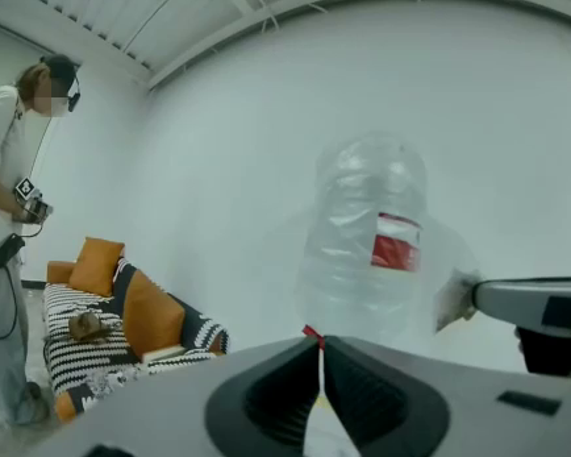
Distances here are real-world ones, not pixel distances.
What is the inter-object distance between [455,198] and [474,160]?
0.527ft

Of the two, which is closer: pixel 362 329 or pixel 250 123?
pixel 362 329

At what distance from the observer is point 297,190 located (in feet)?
2.579

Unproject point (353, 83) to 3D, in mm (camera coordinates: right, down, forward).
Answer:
(277, -662, 755)

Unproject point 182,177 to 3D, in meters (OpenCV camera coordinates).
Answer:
(-0.688, -0.339, 1.273)

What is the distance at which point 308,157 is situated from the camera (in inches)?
31.08

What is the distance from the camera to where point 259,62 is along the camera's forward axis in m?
1.168

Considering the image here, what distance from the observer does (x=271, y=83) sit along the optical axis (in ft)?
3.389

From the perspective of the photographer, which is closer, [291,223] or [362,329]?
[362,329]

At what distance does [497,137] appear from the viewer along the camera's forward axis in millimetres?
413

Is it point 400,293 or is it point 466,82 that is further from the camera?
point 466,82

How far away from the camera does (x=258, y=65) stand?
1.164 meters

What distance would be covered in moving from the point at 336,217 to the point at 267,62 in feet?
4.368

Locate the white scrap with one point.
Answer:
(454, 298)

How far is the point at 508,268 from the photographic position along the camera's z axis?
0.350 meters

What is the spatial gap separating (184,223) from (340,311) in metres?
1.084

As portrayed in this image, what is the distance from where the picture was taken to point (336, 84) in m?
0.800

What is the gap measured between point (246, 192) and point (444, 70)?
1.033m
